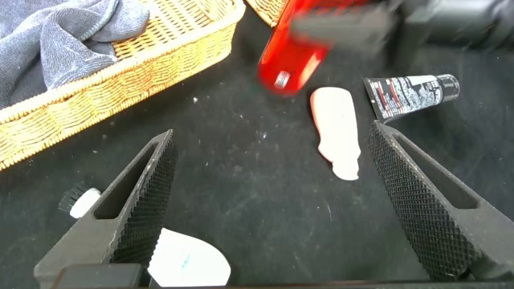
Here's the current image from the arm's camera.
the dark printed tube at <411, 91> length (inches) = 5.1
